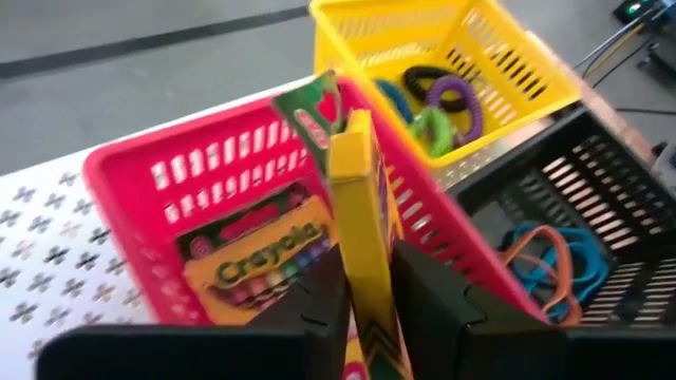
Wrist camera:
the black basket at <571, 181> offset from gripper (L/R) ... right: 160 millimeters
the yellow basket at <381, 36> offset from gripper (L/R) ... right: 17 millimeters
the black basket at <571, 181> forward offset from the gripper tips along the gripper's pointing direction ... 142 millimeters
